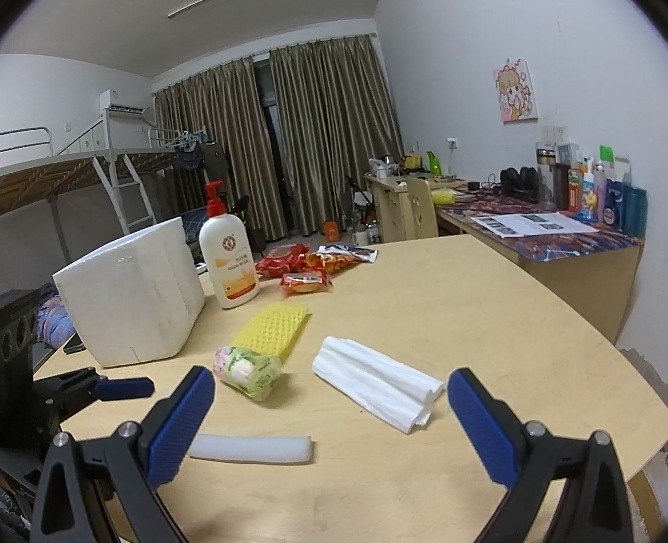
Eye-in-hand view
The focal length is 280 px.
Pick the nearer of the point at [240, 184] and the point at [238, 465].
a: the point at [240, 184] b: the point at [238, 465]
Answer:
b: the point at [238, 465]
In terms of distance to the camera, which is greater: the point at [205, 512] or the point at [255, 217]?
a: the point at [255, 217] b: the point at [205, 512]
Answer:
a: the point at [255, 217]
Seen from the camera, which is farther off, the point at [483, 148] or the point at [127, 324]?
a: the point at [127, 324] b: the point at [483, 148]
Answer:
b: the point at [483, 148]
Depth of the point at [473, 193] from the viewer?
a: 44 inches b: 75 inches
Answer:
a: 44 inches
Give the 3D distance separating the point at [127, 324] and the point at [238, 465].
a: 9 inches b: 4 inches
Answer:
a: 9 inches
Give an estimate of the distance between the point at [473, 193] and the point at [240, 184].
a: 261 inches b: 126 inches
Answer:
b: 126 inches
